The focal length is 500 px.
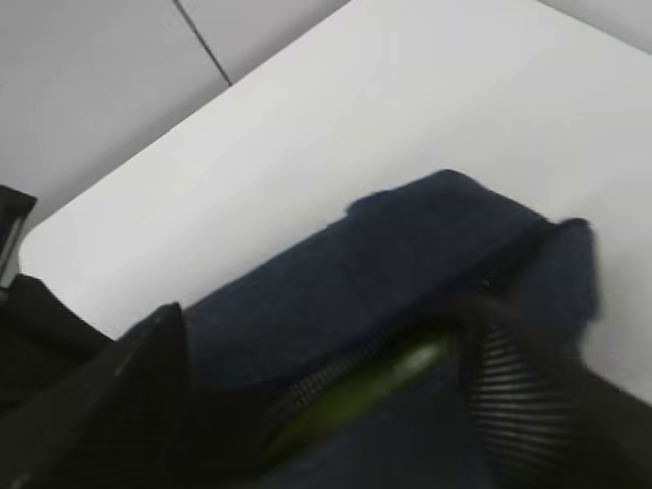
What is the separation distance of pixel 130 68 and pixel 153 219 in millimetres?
179

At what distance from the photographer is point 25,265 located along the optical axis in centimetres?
59.5

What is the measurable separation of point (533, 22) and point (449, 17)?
0.294 feet

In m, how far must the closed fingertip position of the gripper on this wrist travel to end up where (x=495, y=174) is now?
0.345

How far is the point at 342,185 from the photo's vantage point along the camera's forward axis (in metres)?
0.480

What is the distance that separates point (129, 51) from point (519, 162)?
431mm

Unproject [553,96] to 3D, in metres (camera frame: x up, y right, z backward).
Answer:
(0.115, 0.200, -0.448)

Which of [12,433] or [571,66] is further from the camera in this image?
[571,66]

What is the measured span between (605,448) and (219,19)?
0.607 metres

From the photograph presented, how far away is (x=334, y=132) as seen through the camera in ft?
1.707

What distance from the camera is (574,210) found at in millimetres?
387

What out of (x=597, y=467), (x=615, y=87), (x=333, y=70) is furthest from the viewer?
(x=333, y=70)

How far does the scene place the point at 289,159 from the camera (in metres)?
0.524

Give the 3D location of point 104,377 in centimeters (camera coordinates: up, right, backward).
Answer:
(-2.5, -3.7, -8.4)

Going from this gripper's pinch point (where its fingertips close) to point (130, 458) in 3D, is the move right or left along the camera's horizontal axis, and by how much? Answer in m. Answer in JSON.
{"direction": "left", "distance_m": 0.035}

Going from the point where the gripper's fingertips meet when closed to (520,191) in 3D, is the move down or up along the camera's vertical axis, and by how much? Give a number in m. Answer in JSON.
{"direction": "up", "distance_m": 0.054}

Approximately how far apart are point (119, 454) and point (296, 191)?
41.8 centimetres

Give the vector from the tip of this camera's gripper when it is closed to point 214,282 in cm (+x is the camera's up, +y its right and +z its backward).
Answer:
(-2.8, -10.7, -35.4)

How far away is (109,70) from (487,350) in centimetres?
57.8

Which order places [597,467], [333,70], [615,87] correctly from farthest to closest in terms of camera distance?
[333,70]
[615,87]
[597,467]

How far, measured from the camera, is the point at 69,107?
58.1 centimetres

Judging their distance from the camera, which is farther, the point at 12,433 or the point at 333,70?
the point at 333,70

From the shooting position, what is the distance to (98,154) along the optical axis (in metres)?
0.635

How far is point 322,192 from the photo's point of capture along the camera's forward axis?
48.5cm

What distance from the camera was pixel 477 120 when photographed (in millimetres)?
464

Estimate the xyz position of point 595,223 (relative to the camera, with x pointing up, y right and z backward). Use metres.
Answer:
(0.002, 0.199, -0.376)
